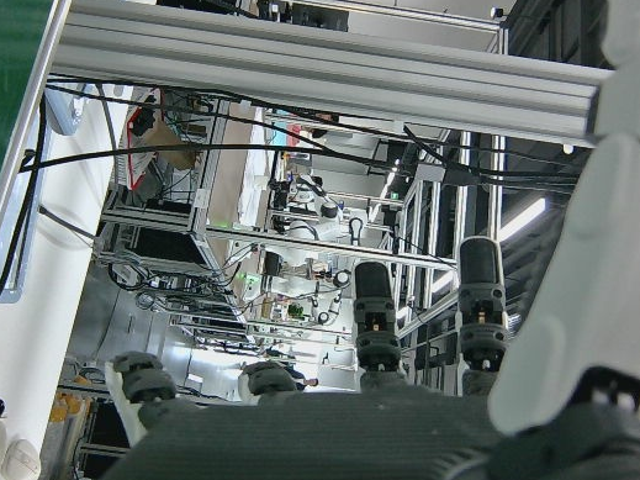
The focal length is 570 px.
The segment joining the surface at 21,469 and the surface at 41,367 has a length of 165 mm.
Measured point to point, the surface at 110,375 and the surface at 36,96 are 182 mm apart.
The real-world distance between the surface at 512,90 and the surface at 578,374 is approximately 433 mm.
The surface at 252,33 lies at roughly 489 mm from the camera.
